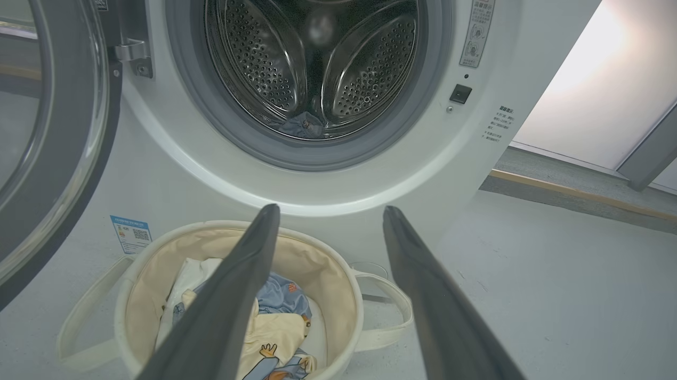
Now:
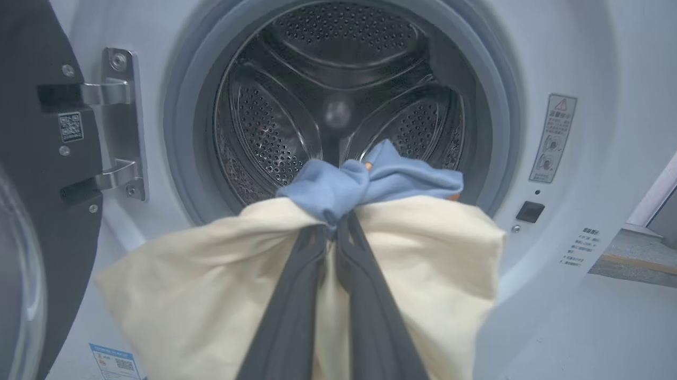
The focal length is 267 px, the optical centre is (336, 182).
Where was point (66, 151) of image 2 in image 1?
[99, 19]
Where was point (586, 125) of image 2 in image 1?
[503, 15]
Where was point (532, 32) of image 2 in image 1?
out of view
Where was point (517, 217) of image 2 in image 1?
[450, 99]
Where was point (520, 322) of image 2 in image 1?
[455, 194]
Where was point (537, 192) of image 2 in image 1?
[466, 76]
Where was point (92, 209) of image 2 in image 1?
[115, 73]
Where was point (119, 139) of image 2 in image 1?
[131, 19]
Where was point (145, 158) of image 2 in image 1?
[152, 39]
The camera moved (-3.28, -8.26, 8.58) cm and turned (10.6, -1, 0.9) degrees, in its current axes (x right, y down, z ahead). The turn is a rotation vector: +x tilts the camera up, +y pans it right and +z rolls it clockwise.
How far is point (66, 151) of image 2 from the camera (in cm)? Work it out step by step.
In image 1: (99, 19)
Lens distortion: too large to triangulate
Depth by eye ≈ 18.5 cm
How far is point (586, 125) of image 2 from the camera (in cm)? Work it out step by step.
In image 1: (503, 15)
Lens distortion: too large to triangulate
Depth by eye ≈ 22.5 cm
